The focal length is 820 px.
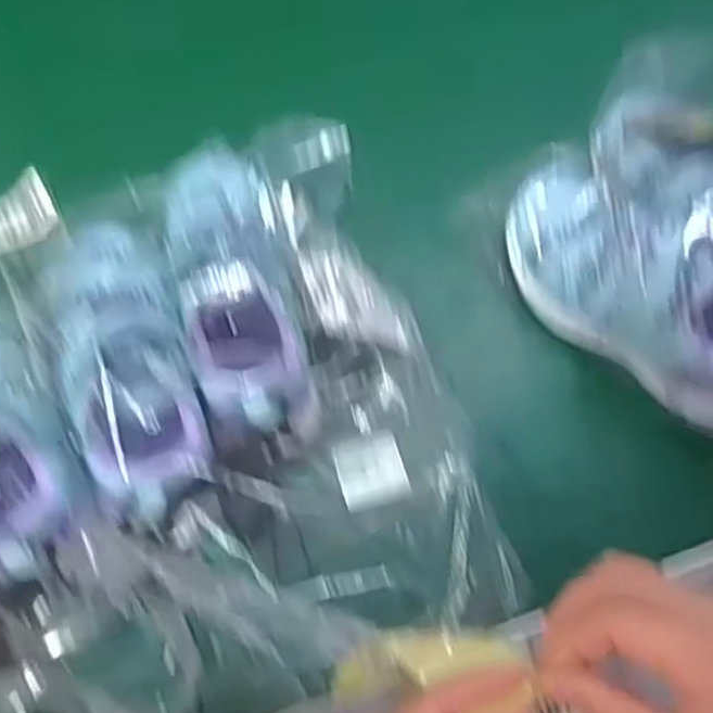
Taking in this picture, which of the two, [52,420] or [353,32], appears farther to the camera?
[353,32]

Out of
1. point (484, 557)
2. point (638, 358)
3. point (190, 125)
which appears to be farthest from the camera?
point (190, 125)

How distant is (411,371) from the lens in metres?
0.471

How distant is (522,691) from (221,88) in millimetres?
447

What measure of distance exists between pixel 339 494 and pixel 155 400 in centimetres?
11.2

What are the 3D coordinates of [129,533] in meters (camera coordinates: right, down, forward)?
(-0.108, 0.085, 0.383)

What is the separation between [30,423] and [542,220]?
30.4cm

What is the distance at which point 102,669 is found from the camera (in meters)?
0.362

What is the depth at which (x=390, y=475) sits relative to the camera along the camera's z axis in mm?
454

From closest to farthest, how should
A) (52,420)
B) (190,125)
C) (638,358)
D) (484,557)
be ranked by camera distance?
(484,557) → (52,420) → (638,358) → (190,125)

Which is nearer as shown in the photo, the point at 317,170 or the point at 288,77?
the point at 317,170

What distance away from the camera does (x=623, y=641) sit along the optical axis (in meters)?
0.294

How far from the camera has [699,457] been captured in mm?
470

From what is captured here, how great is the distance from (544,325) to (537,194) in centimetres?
7.7

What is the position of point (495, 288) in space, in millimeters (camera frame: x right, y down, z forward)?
(89, -42, 534)

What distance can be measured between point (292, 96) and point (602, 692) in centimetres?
45.0

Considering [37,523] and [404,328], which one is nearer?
[37,523]

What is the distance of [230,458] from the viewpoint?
406mm

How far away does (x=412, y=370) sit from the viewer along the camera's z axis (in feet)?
1.546

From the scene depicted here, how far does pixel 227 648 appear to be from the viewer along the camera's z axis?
393 mm

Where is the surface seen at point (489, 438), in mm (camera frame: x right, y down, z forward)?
(77, 49, 470)

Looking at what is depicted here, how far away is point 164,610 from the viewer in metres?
0.384

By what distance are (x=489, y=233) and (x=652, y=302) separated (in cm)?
12.7
